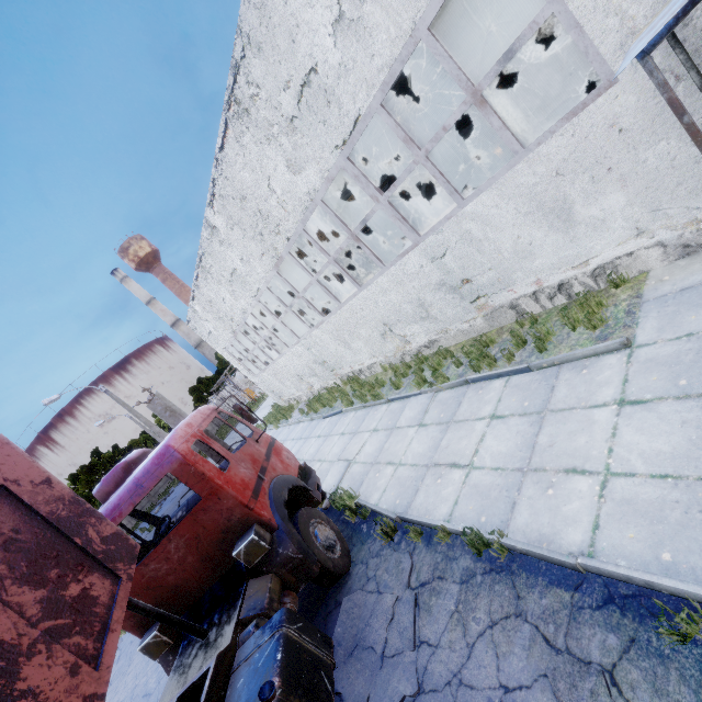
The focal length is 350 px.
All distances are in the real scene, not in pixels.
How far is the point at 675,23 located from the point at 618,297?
12.7ft

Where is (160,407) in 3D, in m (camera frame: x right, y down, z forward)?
(-4.10, 1.22, 7.56)

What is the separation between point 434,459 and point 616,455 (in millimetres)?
2985

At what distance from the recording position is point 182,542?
16.8 feet

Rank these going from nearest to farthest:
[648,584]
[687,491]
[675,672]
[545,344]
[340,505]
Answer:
[675,672] → [648,584] → [687,491] → [545,344] → [340,505]

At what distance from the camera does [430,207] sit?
13.8 metres

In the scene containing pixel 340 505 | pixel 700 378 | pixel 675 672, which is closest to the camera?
pixel 675 672

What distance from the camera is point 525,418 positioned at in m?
5.43

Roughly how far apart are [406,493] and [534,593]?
9.72 feet

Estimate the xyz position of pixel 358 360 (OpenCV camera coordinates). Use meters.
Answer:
(0.26, 0.35, 13.02)

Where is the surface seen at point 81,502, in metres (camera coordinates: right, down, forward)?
(-2.45, 1.38, 3.20)

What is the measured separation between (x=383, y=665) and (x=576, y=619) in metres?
2.43

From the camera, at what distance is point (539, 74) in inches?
615

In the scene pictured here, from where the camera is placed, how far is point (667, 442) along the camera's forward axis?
362 centimetres

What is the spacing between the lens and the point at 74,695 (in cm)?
222

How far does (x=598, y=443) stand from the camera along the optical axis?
420 cm

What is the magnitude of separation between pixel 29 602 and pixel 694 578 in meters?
4.94

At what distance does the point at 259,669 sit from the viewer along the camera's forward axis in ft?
11.5

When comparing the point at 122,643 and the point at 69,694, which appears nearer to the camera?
the point at 69,694

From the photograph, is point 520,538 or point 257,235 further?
point 257,235

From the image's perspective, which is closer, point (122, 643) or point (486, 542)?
point (486, 542)

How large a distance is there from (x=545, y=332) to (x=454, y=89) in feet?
70.4

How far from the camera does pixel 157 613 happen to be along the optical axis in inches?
174
